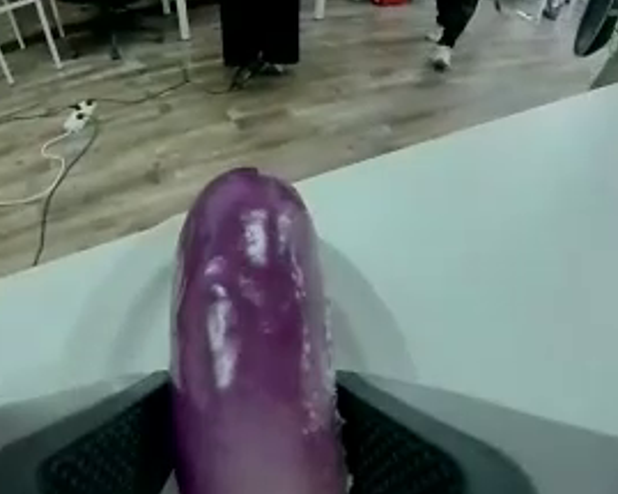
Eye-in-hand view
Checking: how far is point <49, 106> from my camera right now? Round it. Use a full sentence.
The range from the camera to point <49, 106> is 151 cm.

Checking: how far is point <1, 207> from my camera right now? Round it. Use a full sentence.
The range from the camera to point <1, 207> is 110 cm.

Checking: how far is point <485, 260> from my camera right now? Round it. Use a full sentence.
The range from the camera to point <485, 260> is 17 cm.

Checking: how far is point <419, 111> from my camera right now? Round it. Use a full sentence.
The range from the camera to point <419, 111> is 171 cm.

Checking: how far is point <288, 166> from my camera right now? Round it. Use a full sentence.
The range from the camera to point <288, 166> is 139 cm.

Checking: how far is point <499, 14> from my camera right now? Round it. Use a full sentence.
The range from the camera to point <499, 14> is 296 cm.

